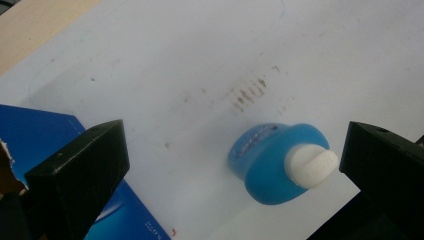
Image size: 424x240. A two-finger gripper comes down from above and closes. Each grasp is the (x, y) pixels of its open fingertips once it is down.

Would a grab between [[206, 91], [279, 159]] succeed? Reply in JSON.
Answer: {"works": false, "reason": "finger_hits_object"}

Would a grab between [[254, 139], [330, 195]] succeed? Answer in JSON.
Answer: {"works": true}

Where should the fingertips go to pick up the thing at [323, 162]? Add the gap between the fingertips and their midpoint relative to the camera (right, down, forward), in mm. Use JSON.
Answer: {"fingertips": [[268, 125], [331, 175]], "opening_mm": 68, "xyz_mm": [73, 25, 180]}

